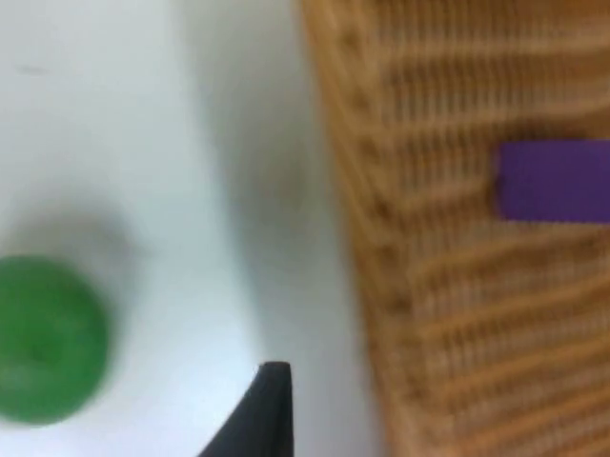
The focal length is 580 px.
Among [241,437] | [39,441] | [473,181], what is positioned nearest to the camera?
[241,437]

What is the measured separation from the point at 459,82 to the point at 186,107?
96mm

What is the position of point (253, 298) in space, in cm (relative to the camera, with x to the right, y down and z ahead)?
(-1.9, 2.0, 19.5)

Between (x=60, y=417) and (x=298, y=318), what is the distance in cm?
8.2

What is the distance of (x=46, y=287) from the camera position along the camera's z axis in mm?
141

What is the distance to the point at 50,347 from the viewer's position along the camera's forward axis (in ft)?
0.450

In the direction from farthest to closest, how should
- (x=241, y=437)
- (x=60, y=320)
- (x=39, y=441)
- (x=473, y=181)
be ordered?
(x=473, y=181)
(x=39, y=441)
(x=60, y=320)
(x=241, y=437)

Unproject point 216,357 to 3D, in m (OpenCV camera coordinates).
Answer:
(-0.030, 0.039, 0.192)

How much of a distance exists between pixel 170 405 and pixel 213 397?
14mm

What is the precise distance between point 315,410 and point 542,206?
0.356ft

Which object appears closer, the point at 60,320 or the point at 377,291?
the point at 60,320

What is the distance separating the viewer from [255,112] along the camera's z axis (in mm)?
190

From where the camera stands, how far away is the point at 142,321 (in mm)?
181

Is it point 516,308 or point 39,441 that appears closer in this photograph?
point 39,441

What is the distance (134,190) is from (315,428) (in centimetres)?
10.4

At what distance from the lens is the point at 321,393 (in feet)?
0.682

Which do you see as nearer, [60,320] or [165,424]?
[60,320]

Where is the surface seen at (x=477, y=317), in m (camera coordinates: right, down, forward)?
(0.064, 0.030, 0.223)

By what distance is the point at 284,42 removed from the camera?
0.192m

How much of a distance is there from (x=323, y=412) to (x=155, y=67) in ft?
0.422

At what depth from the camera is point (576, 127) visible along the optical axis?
23.3 cm

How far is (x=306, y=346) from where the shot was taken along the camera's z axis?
0.204 metres

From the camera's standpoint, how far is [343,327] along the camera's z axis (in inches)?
8.24
